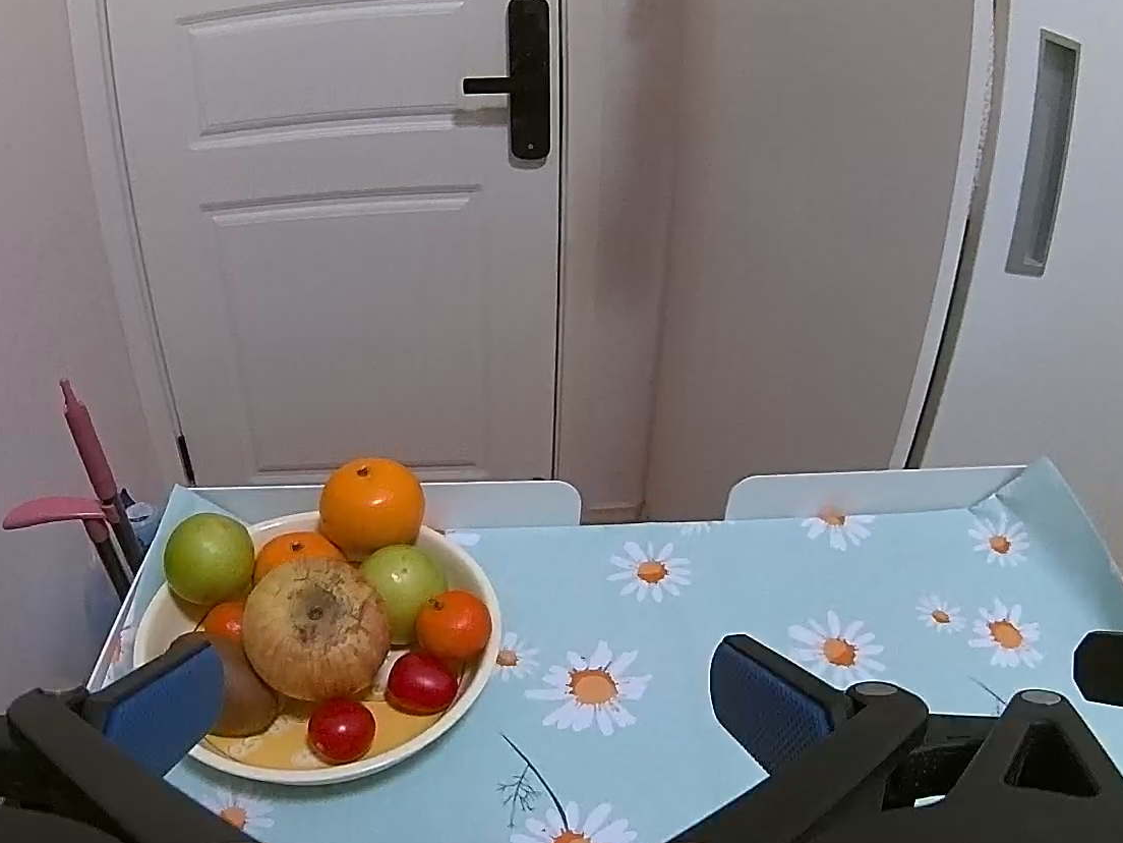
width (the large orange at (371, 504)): 60 mm.
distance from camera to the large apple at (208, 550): 390 mm.
